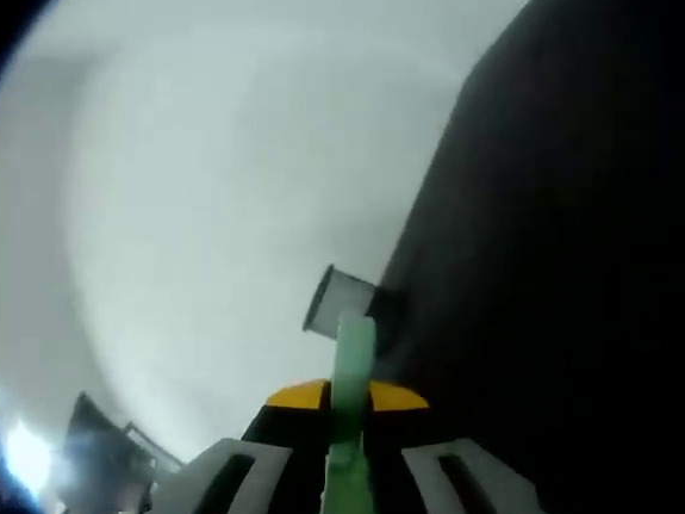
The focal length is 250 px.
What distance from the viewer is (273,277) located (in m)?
0.602

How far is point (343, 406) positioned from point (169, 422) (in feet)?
5.984

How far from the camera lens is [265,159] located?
0.513 meters

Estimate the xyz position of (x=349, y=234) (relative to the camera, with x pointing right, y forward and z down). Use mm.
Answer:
(15, 542, -49)

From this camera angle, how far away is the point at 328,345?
0.645 meters

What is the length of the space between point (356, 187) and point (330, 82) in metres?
0.241

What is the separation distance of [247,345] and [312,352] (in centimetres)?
20.7

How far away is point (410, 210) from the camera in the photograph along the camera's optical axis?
0.506 metres

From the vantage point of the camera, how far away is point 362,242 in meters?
0.543

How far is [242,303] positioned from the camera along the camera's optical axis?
0.641 m

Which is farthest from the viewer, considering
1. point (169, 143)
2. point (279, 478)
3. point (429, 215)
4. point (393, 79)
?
point (169, 143)

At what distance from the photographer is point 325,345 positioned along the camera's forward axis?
646 mm

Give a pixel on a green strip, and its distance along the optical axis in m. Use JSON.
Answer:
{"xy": [353, 454], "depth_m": 0.078}

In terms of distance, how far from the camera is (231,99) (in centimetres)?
47.3

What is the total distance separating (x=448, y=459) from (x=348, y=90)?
563 mm

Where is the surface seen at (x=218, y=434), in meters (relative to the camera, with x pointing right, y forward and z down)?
(-0.655, 0.954, 0.919)

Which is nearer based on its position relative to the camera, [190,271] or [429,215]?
[429,215]

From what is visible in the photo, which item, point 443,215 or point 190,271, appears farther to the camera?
point 190,271

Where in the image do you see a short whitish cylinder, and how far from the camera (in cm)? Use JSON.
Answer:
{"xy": [342, 299], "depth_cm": 27.4}
